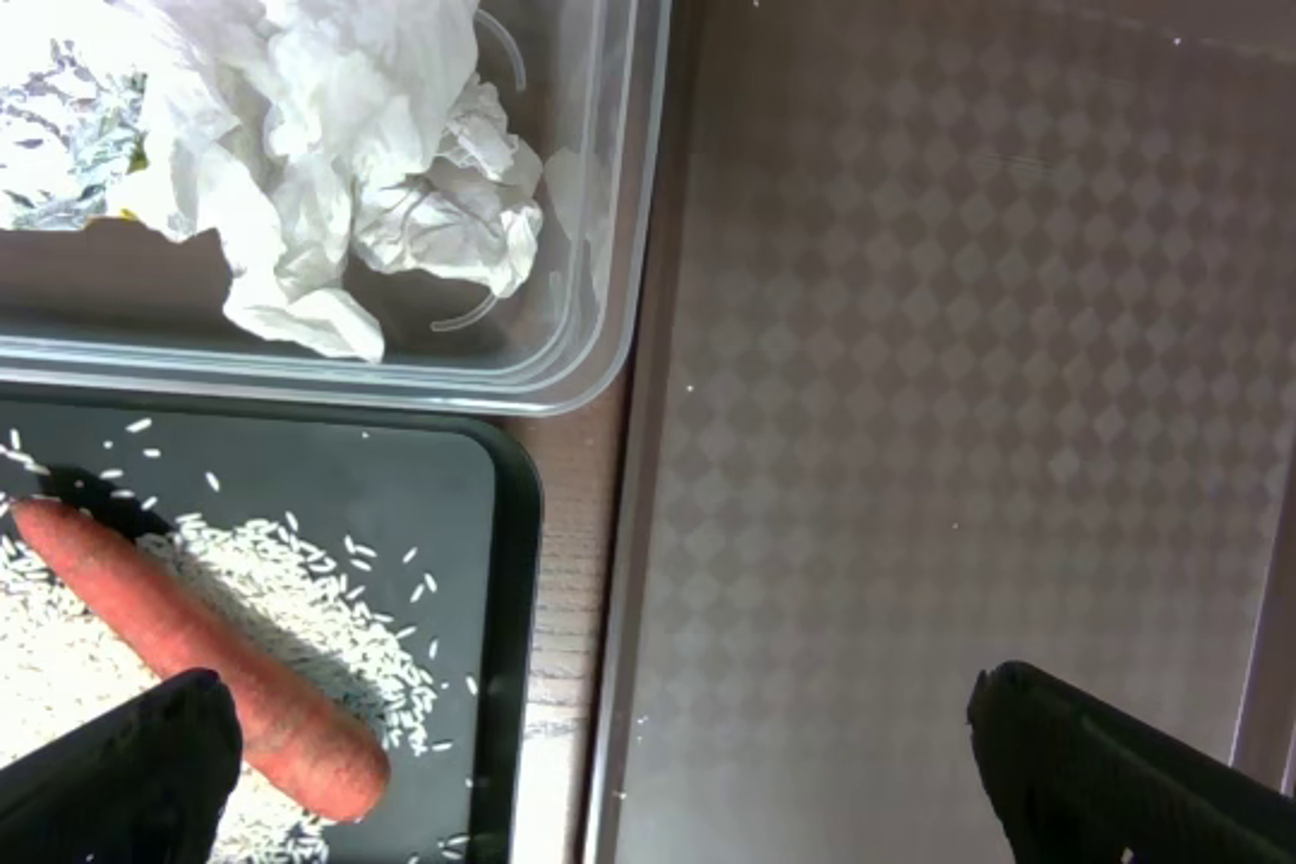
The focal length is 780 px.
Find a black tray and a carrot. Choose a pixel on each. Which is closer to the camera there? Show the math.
Black tray: at (409, 481), depth ≈ 24.8 cm
Carrot: at (313, 747), depth ≈ 22.5 cm
Compare the depths: 22.5 < 24.8
Closer: carrot
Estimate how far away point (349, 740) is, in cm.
23.2
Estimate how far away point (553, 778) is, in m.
0.270
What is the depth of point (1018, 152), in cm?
27.9
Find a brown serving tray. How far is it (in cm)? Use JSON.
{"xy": [1002, 356], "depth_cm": 28.7}
